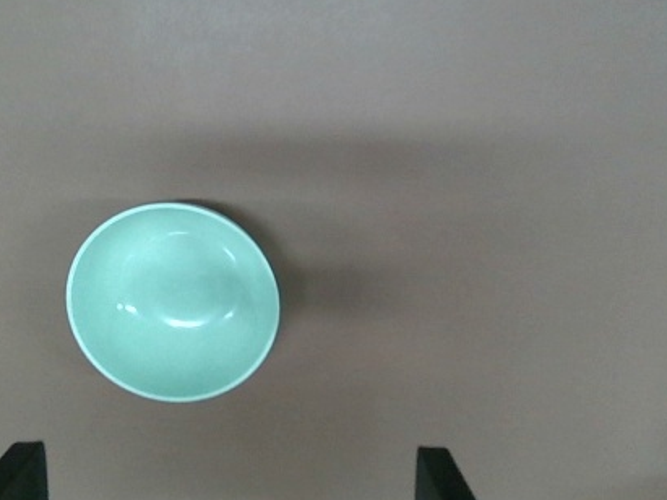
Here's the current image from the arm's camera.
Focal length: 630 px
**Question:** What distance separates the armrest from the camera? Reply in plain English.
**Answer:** This photo doesn't show any armrest.

**Question:** what depth is the green bowl at
Reply in plain English.
**Answer:** Estimated at 44cm.

